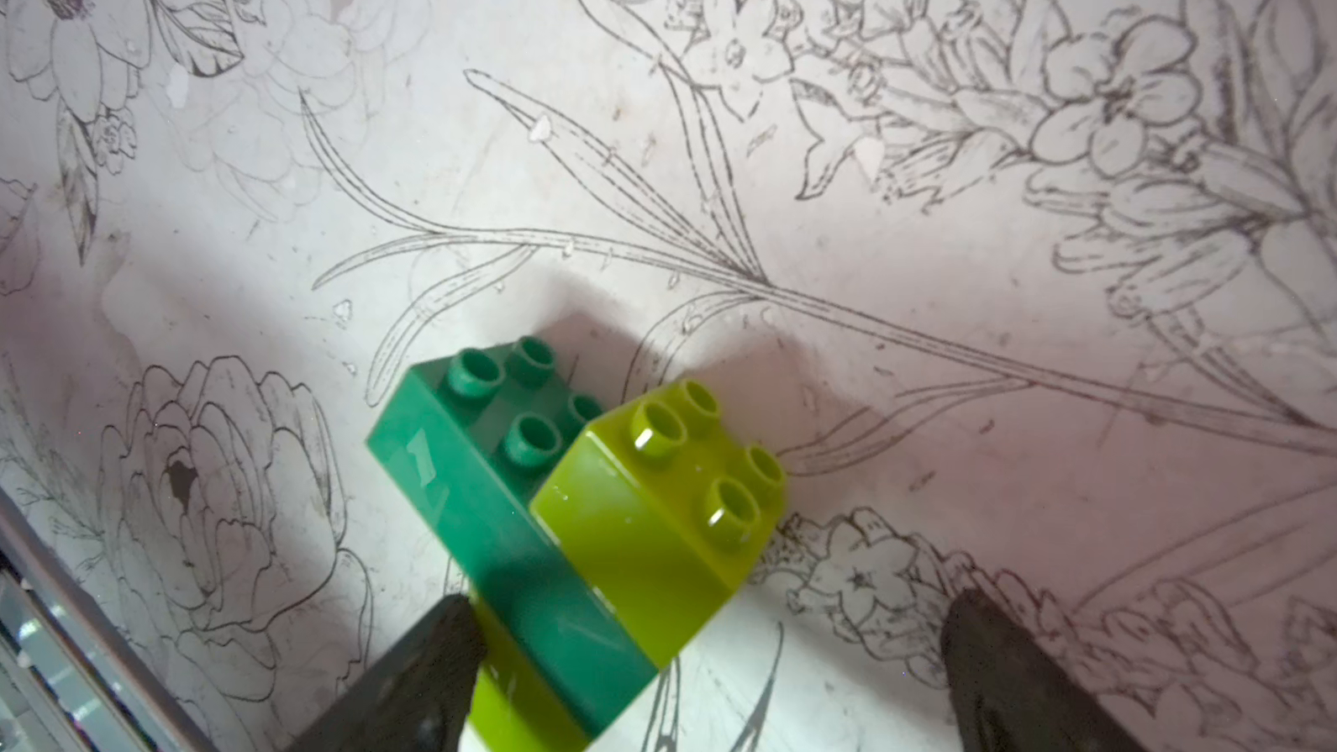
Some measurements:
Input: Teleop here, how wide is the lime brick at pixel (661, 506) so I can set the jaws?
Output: 3.1 cm
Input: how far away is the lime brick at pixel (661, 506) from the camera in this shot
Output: 8.4 cm
